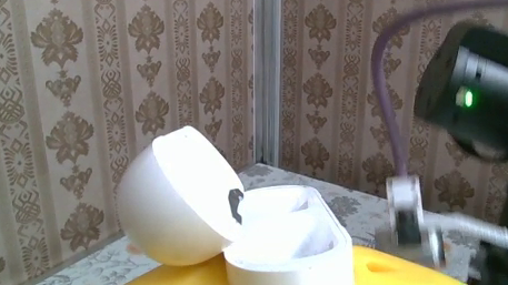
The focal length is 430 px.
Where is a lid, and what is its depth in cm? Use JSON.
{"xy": [173, 190], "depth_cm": 6.5}
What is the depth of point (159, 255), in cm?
7.0
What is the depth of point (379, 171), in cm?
83.6
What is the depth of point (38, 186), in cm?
56.1
